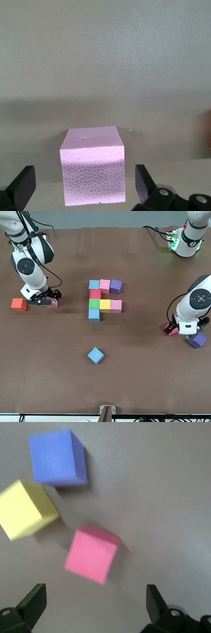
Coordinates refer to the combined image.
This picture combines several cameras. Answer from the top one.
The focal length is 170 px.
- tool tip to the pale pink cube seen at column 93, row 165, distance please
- Looks like 0.4in.
